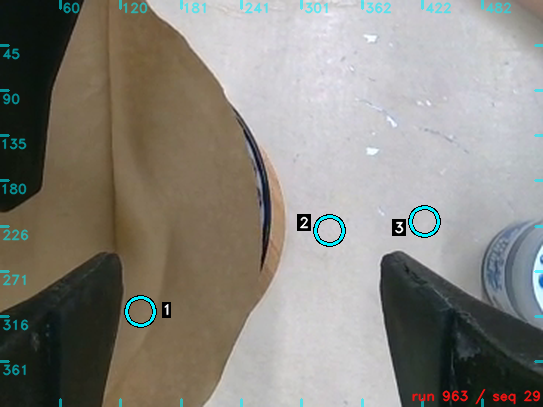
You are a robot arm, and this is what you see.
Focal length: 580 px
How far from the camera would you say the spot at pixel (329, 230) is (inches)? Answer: It's about 14.0 in away.
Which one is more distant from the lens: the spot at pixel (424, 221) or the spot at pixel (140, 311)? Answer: My answer is the spot at pixel (424, 221).
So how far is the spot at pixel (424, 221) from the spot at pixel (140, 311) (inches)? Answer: That's roughly 9.6 in.
